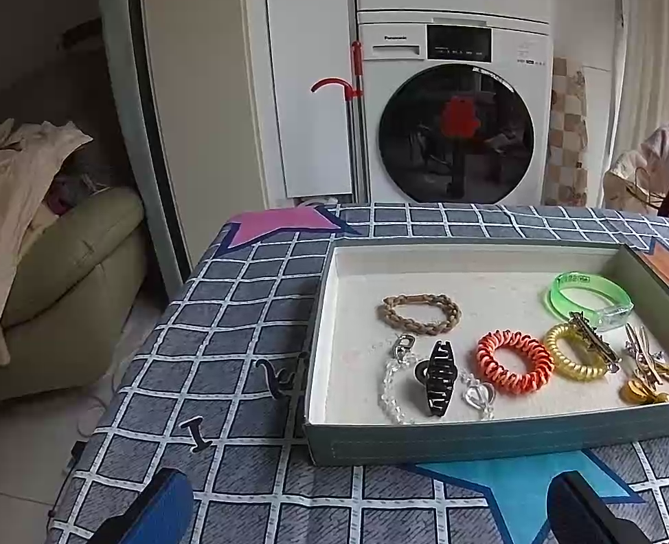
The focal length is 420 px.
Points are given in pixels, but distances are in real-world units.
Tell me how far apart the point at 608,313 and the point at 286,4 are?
1.236m

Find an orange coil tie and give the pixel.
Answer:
[513, 361]

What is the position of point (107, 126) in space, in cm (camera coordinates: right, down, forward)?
(-64.7, -44.3, 104.6)

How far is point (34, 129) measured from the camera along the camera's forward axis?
1.012m

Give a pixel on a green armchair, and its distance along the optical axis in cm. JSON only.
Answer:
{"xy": [40, 307], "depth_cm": 82.2}

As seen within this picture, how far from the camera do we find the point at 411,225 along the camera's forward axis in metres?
0.484

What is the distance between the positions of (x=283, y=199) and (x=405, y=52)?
59.7 centimetres

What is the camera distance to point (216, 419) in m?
0.255

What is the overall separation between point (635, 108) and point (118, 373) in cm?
175.4

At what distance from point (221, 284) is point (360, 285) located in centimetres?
14.0

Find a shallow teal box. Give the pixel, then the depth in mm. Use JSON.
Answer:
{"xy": [527, 433], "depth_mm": 189}

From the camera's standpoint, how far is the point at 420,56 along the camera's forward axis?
113.3cm

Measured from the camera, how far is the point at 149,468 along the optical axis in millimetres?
223

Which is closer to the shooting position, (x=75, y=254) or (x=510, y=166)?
(x=75, y=254)

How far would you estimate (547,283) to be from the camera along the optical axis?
0.350 meters

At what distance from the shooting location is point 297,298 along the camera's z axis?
365 mm

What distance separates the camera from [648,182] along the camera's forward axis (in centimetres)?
86.1

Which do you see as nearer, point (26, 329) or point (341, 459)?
point (341, 459)

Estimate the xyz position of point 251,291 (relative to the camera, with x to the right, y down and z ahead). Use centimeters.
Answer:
(-7.7, 1.7, 39.3)

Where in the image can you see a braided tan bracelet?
(422,312)

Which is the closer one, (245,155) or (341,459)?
(341,459)
